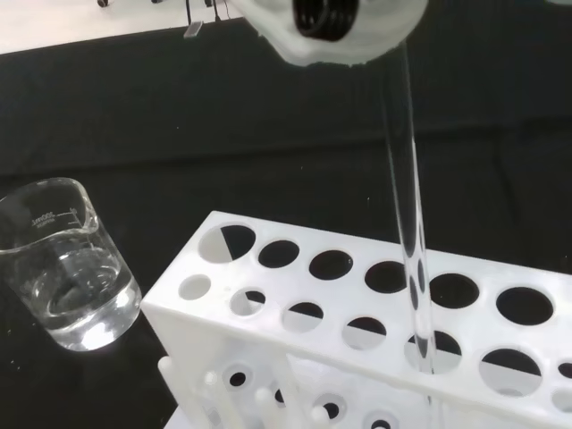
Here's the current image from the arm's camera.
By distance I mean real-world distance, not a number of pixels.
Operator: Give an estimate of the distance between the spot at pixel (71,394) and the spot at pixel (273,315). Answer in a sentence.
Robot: The distance of the spot at pixel (71,394) from the spot at pixel (273,315) is about 170 millimetres.
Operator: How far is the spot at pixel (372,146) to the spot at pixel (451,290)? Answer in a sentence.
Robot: The distance separating the spot at pixel (372,146) and the spot at pixel (451,290) is roughly 174 millimetres.
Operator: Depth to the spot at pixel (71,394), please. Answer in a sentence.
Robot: Looking through the camera, the spot at pixel (71,394) is about 340 millimetres away.
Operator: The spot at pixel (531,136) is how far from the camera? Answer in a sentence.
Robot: The spot at pixel (531,136) has a depth from the camera of 445 millimetres.
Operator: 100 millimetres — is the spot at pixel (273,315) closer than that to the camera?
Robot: Nope
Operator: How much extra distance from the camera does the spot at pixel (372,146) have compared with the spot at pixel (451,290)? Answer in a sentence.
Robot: The camera's distance to the spot at pixel (372,146) is greater than its distance to the spot at pixel (451,290) by 133 millimetres.
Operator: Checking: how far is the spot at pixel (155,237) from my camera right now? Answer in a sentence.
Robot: The spot at pixel (155,237) appears at a camera distance of 438 millimetres.
